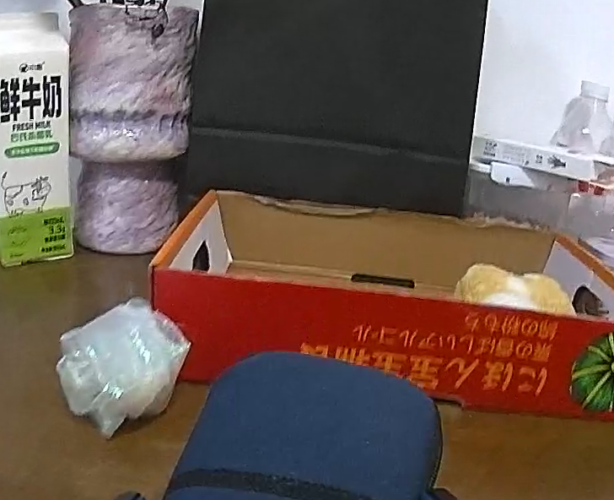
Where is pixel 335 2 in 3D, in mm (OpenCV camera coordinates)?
(26, -221, 529)

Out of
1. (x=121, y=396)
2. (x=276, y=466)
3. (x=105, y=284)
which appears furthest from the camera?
(x=105, y=284)

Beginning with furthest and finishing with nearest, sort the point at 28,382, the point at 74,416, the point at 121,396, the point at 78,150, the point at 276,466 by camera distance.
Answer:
the point at 78,150 → the point at 28,382 → the point at 74,416 → the point at 121,396 → the point at 276,466

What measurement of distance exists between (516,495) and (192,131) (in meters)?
0.414

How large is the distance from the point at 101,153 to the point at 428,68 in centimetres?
29.9

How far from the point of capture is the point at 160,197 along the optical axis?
592 mm

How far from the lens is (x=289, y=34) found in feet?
1.768

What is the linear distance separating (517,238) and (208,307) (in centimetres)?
33.4

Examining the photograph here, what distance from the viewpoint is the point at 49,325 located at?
1.394 feet

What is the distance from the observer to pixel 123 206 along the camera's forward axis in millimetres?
579

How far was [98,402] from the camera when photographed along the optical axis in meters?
0.292

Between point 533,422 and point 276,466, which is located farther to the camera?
point 533,422

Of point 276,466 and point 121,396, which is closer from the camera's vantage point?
point 276,466

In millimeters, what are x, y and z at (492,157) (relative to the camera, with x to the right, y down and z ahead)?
(172, -89, 567)

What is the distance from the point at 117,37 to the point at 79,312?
24.6 cm

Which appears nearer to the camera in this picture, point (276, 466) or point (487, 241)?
point (276, 466)

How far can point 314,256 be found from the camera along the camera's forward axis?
57.3cm

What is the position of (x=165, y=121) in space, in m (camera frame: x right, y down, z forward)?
(-0.127, -0.120, 0.559)

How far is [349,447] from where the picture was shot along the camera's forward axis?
0.495 feet

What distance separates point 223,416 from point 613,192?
588 mm

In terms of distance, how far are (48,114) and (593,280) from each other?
485 mm

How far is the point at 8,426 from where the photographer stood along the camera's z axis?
30.1 centimetres

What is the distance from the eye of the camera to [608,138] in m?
0.641
